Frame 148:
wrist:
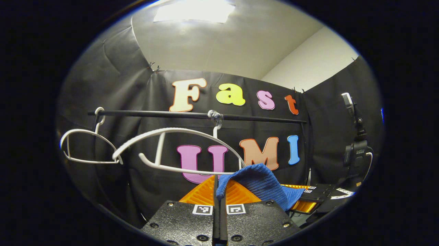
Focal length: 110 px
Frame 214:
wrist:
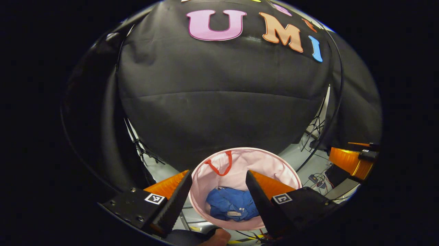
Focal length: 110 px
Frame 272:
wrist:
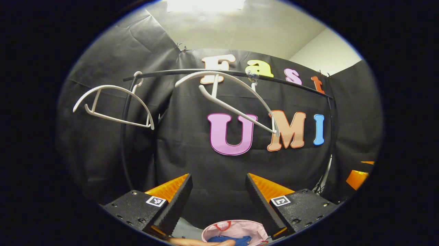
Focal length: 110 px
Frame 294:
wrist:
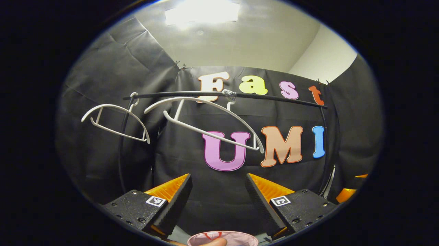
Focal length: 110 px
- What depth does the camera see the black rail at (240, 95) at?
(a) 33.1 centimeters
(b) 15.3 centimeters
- a
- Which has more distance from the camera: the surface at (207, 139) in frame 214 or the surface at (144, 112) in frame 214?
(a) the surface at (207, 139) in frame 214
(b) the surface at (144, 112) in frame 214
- a
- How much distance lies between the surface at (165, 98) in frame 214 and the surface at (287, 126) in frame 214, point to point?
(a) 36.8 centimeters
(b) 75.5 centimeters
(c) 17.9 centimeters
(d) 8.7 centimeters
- b
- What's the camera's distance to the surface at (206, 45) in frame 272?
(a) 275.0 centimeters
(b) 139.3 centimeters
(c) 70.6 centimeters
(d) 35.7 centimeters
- b
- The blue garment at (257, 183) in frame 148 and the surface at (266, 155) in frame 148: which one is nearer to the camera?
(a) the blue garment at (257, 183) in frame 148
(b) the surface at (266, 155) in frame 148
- a
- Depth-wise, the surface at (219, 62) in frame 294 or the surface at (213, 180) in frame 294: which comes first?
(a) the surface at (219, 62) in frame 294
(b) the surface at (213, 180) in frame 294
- b
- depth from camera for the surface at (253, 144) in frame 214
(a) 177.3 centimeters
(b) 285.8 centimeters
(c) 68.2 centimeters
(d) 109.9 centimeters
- c
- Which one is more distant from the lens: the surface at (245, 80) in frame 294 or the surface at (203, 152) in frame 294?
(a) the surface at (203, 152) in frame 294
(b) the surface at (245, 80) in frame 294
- b
